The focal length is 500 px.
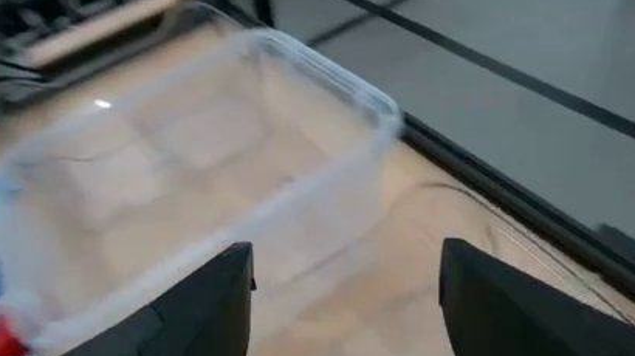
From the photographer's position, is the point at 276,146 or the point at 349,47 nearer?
the point at 276,146

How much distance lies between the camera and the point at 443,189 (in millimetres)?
466

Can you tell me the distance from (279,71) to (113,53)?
40.8 centimetres

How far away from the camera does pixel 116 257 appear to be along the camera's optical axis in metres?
0.463

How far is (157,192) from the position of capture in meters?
0.515

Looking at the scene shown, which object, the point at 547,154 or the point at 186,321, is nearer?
the point at 186,321

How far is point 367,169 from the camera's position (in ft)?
1.038

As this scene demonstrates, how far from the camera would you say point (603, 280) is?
1.257 ft

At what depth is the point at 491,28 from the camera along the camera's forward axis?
220.0cm

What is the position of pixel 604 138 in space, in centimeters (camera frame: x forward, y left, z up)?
(168.0, -94.5, 13.1)

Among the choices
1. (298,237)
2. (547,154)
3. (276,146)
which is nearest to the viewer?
(298,237)

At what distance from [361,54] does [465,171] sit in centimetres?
182.2

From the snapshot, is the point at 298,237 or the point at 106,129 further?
the point at 106,129

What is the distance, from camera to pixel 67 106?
2.157 ft

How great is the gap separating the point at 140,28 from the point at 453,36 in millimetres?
1729

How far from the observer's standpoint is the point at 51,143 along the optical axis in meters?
0.364

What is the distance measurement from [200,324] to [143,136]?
378 millimetres

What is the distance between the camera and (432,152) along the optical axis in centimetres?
48.8

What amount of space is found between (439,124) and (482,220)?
56.88 inches

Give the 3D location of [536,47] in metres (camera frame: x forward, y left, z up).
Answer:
(2.069, -0.893, 0.535)

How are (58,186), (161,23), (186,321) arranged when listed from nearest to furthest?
(186,321) → (58,186) → (161,23)

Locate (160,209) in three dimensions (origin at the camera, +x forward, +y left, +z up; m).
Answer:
(0.500, 0.160, -0.032)

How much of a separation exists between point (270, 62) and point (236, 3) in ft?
1.234
